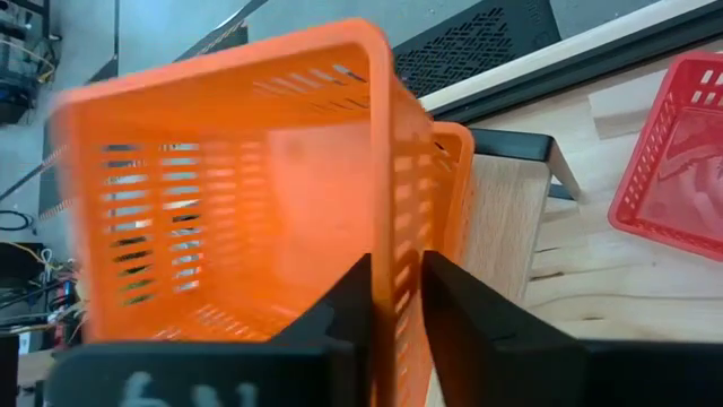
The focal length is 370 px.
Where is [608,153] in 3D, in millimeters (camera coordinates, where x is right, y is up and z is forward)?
(197, 42, 289)

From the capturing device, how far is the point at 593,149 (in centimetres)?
29.5

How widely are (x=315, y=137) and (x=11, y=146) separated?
417.8 centimetres

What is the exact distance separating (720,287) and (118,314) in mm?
366

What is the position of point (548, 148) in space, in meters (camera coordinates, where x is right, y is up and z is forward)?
(0.086, 0.026, 0.168)

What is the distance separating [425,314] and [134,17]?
11.028ft

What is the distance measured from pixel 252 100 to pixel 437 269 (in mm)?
101

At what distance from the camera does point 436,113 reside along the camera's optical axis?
358 mm

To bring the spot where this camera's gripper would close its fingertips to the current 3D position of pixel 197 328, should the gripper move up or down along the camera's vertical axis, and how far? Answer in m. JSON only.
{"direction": "down", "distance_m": 0.048}

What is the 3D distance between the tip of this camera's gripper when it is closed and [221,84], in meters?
0.085

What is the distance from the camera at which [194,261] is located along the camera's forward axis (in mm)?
207

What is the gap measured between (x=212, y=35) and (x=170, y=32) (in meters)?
0.503

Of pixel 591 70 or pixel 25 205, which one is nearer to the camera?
pixel 591 70

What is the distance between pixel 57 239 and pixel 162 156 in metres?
3.070

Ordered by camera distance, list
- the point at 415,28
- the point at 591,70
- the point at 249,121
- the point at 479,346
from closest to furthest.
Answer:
the point at 479,346 < the point at 249,121 < the point at 591,70 < the point at 415,28

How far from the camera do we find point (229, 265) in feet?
0.708

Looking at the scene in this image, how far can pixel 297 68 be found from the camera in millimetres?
108

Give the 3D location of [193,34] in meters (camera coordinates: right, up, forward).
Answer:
(-1.017, 1.027, 2.175)

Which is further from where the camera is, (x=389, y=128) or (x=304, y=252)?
(x=304, y=252)

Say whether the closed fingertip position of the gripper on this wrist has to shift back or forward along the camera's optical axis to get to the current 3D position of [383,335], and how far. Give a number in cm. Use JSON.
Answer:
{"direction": "back", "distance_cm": 2.8}

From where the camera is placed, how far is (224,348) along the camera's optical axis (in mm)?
34

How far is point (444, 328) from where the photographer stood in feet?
0.263

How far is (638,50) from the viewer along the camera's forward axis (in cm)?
27.7

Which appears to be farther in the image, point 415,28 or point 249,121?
point 415,28

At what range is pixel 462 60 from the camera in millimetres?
697

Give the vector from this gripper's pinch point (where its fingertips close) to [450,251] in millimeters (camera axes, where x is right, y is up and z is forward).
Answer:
(29, -2, 54)

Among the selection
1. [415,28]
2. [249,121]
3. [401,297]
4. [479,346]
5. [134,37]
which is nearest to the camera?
[479,346]
